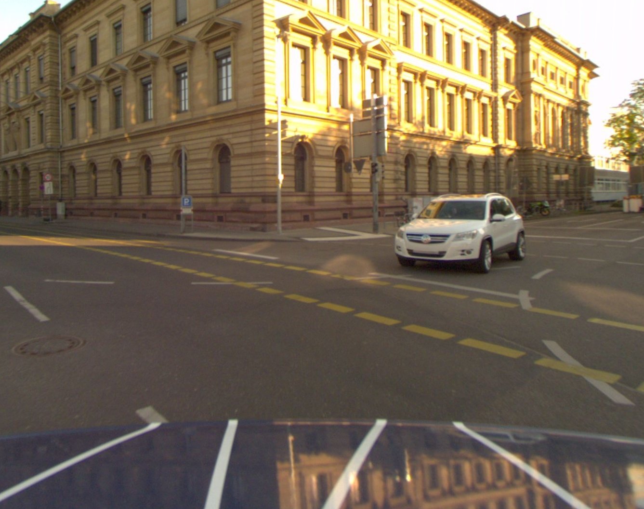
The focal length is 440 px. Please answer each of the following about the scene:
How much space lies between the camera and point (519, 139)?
4315 centimetres

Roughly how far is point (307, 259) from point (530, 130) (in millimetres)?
37828

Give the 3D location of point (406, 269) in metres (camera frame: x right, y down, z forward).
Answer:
(1.82, 0.29, 10.97)

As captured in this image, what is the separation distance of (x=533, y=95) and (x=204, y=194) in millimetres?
33905

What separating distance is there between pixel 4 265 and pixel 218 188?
1282 cm

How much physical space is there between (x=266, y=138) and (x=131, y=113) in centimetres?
1214

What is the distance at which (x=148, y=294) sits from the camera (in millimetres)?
7497

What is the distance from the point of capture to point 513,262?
12.4m

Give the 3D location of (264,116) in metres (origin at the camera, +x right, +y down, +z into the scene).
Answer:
(-2.70, -6.28, 19.33)

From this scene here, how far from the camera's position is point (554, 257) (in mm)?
13165

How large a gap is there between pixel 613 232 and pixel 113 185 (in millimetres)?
27045

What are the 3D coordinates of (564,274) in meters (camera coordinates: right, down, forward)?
(4.92, 0.34, 10.67)

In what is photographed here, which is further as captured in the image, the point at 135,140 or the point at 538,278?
the point at 135,140

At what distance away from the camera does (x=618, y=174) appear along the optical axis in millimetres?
72498

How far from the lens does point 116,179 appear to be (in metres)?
27.6

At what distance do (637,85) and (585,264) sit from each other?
54.9 metres

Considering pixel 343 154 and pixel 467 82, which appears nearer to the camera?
pixel 343 154

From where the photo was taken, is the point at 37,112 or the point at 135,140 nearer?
the point at 135,140

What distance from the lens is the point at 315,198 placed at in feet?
73.2

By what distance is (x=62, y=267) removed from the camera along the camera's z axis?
997 centimetres

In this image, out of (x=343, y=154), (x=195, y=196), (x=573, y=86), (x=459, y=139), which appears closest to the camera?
(x=195, y=196)

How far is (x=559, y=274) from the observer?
1068 centimetres

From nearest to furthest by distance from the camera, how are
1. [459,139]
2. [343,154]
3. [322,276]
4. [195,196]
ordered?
[322,276], [195,196], [343,154], [459,139]
